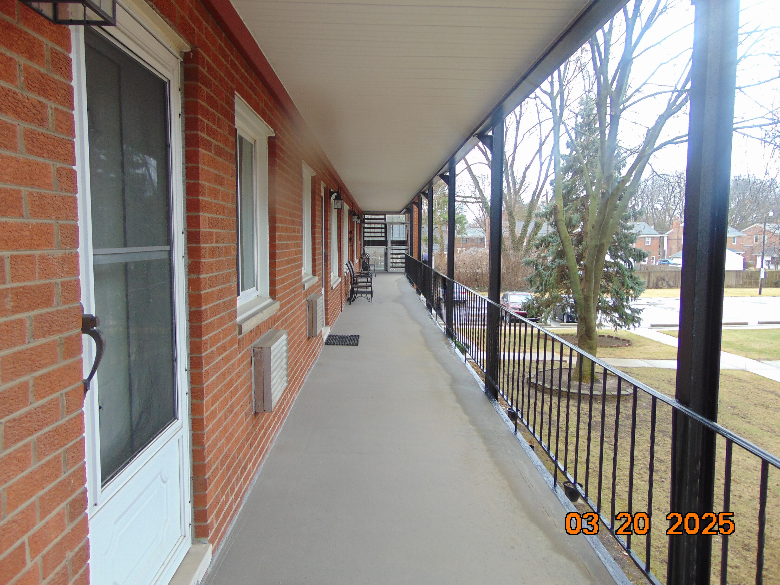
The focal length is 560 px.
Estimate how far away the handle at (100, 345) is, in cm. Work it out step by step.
Edge pixels: (82, 314), (86, 392)
Real size ≈ 22.0 cm
Size in the image = √((86 − 82)² + (392 − 314)²) = 78 px
Distance = focal length × real size ÷ size in the image = 560 × 22.0 ÷ 78 = 157.9 cm
